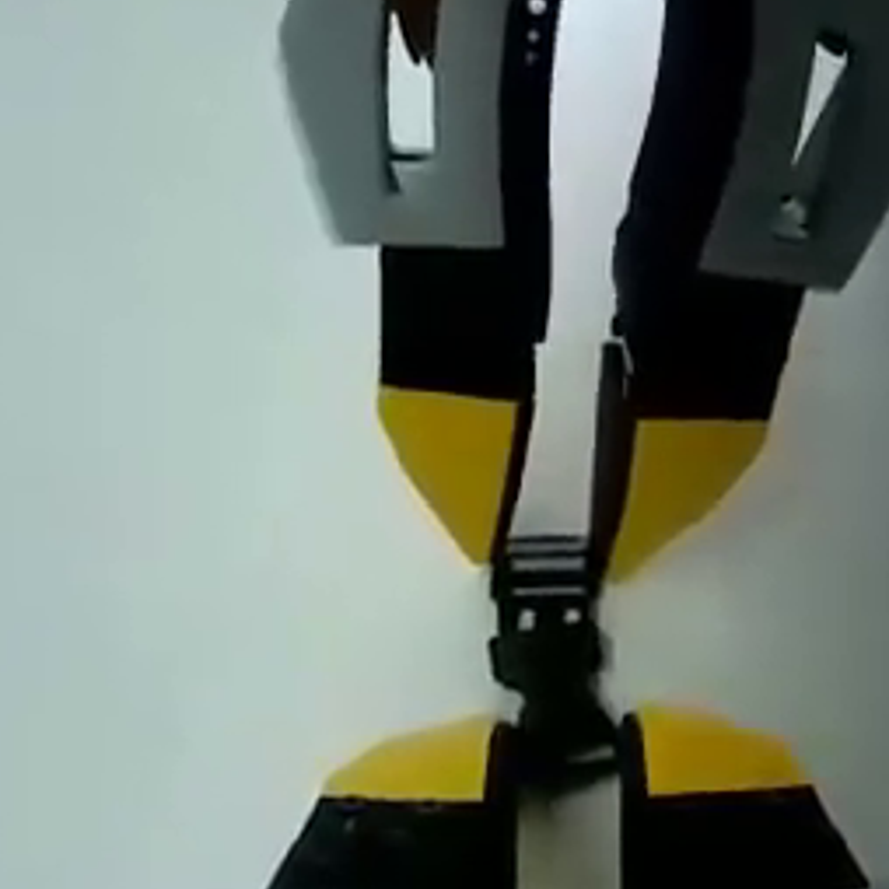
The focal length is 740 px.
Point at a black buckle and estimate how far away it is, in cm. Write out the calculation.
Pixel: (547, 652)
Edge pixels: (491, 670), (603, 658)
Size in pixels = √((603 - 491)² + (670 - 658)²) = 113 px
Physical size ≈ 2.0 cm
Depth = focal length × physical size / size in pixels = 740 × 2.0 / 113 = 13.1 cm
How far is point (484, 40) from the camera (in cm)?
6.6
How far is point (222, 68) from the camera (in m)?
0.268
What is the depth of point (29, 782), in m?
0.111
